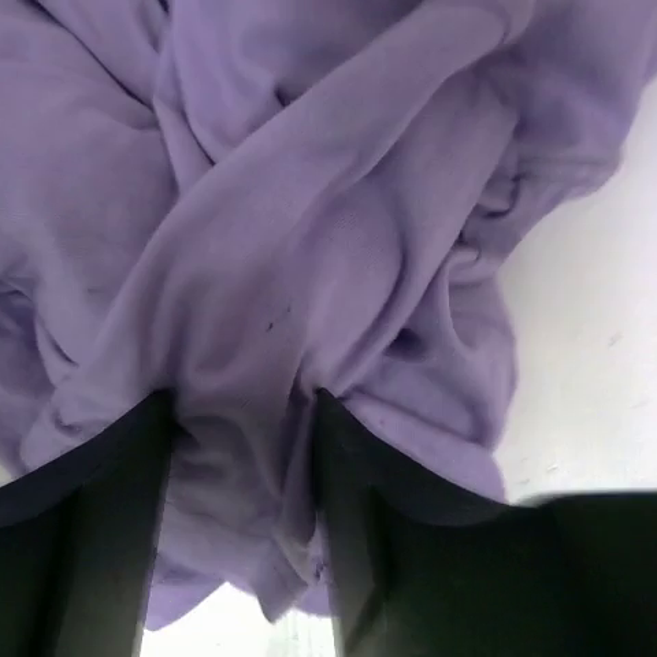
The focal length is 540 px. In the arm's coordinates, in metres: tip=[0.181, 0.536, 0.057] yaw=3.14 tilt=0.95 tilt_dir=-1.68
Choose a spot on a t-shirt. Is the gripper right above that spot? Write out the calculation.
T-shirt: at (271, 232)
Going straight down, the gripper lands at: (241, 402)
Error right in the image: about 0.006 m
Error up in the image: about 0.041 m
Image right, in the arm's axes = (cos(yaw), sin(yaw)) = (cos(3.14), sin(3.14)) = (-1.000, 0.002)
Image up, in the arm's axes = (-sin(yaw), cos(yaw)) = (-0.002, -1.000)
Move = error right * image right + error up * image up = 0.006 * (-1.000, 0.002) + 0.041 * (-0.002, -1.000) = (-0.006, -0.041) m
Goal = tip + move = (0.181, 0.536) + (-0.006, -0.041) = (0.175, 0.495) m
Distance to move = sqrt((-0.006)^2 + (-0.041)^2) = 0.041 m
Lined up (within 0.02 m)? 0.041 >= 0.02, so no
